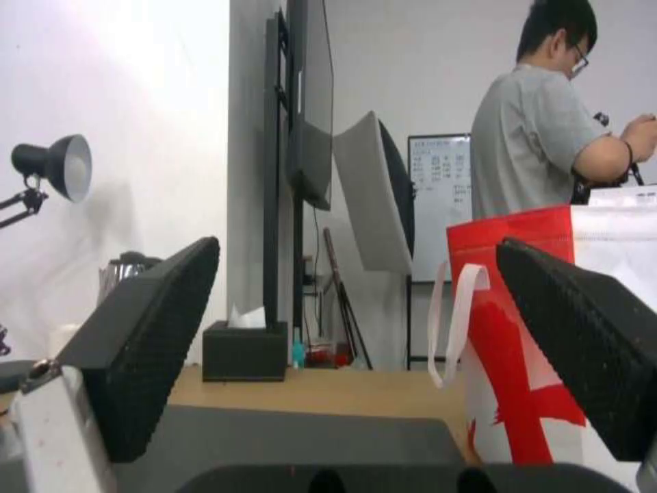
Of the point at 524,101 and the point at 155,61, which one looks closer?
the point at 155,61

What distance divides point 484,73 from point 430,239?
127.5cm

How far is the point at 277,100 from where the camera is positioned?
1044 millimetres

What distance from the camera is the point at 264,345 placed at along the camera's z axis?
0.822 meters

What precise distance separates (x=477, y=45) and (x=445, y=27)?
0.313m

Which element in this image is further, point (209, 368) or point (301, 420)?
point (209, 368)

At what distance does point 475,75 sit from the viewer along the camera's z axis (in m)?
2.980

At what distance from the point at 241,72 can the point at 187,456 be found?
0.824 m

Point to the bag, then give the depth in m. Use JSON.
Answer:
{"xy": [521, 355], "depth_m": 0.349}

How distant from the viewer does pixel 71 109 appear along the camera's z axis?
3.101 ft

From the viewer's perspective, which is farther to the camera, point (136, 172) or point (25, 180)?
point (136, 172)

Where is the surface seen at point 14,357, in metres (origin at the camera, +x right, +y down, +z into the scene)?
(-0.924, 0.242, 0.954)

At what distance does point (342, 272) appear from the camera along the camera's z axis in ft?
10.851

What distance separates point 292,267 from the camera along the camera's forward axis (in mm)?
1593

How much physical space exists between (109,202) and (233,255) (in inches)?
14.57

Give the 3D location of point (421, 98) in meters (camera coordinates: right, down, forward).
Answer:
(0.823, -1.019, 3.050)

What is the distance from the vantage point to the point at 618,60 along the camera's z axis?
284.4 centimetres

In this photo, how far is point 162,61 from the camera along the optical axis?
3.066 ft
